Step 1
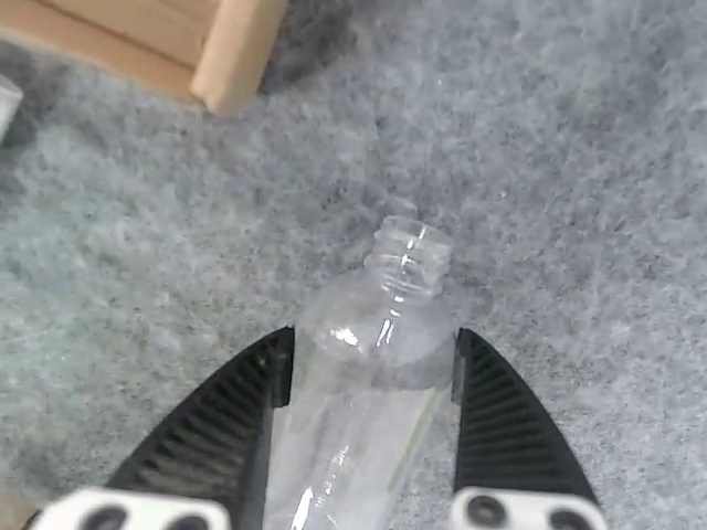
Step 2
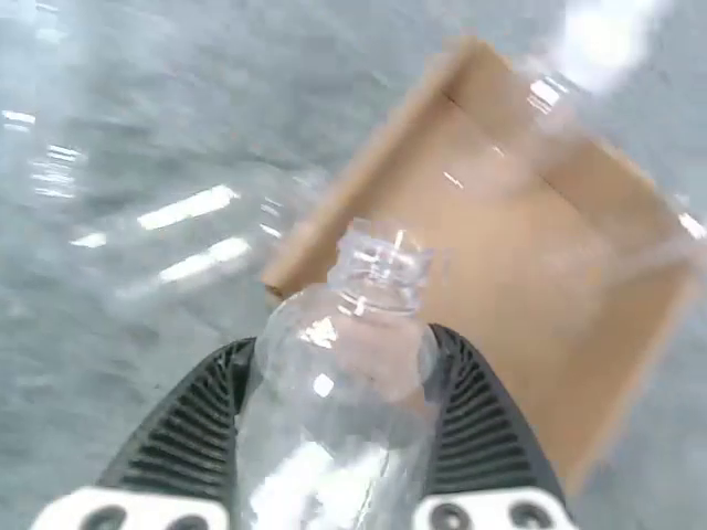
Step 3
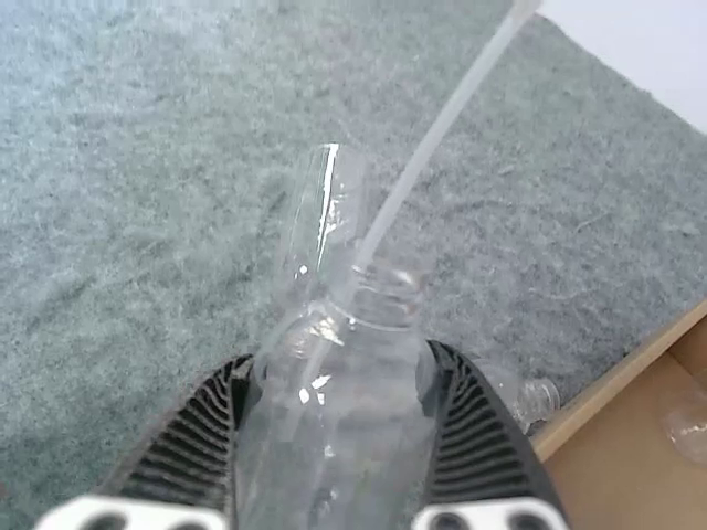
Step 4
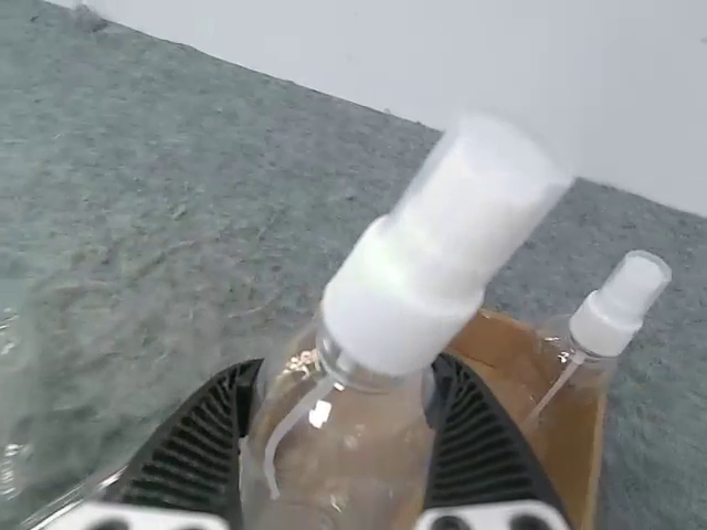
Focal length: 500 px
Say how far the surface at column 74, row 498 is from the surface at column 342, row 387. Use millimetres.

222

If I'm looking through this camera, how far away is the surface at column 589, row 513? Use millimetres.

231

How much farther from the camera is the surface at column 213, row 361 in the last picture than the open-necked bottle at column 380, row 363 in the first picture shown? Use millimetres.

154

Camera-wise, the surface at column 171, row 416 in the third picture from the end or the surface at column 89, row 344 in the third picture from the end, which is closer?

surface at column 171, row 416 in the third picture from the end

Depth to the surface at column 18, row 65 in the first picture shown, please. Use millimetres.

120

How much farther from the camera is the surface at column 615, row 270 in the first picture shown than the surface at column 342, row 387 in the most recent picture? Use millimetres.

54

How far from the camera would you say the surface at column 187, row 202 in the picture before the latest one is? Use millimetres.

281

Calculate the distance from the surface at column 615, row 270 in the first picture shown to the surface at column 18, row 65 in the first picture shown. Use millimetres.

173

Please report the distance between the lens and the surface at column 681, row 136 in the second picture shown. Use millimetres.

320

